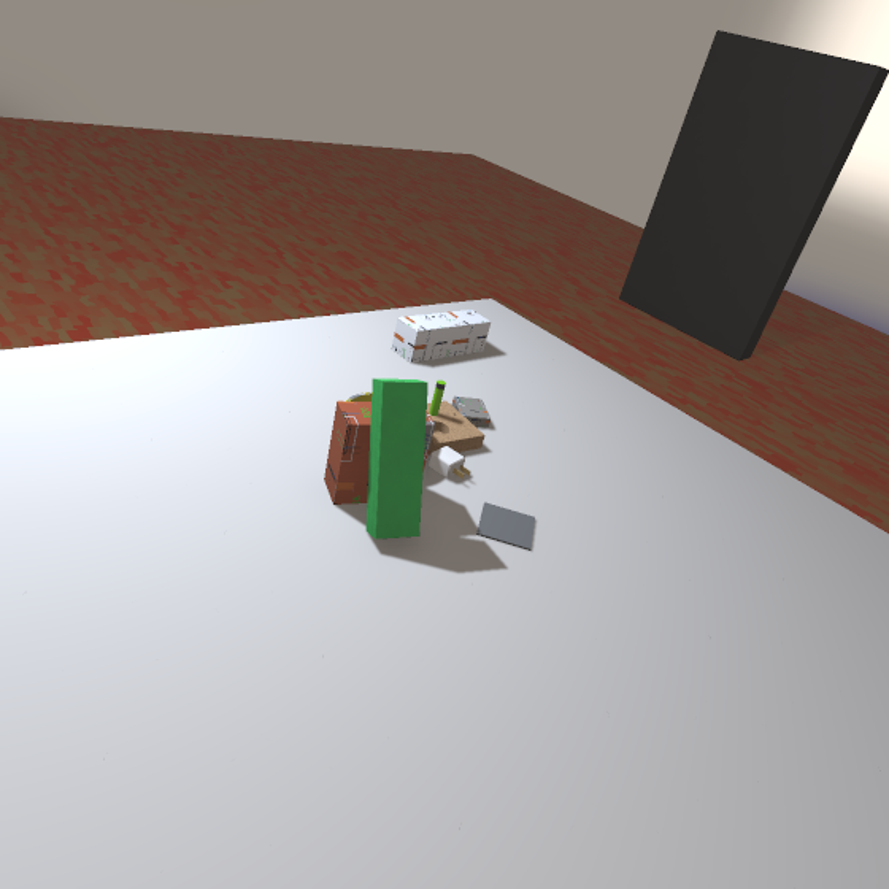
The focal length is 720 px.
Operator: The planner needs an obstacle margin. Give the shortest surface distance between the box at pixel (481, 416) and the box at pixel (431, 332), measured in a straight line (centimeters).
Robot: 12.8
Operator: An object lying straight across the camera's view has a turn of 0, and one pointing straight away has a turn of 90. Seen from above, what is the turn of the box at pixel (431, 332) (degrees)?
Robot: 40
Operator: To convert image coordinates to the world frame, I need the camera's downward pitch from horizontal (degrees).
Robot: 31
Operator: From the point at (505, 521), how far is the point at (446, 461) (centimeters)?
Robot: 10.5
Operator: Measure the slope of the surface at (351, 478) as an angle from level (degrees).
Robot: 90
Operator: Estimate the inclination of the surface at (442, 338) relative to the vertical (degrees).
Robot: 0
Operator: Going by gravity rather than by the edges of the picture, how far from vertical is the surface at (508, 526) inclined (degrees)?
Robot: 90
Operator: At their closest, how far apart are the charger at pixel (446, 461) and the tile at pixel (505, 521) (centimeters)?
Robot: 4.2
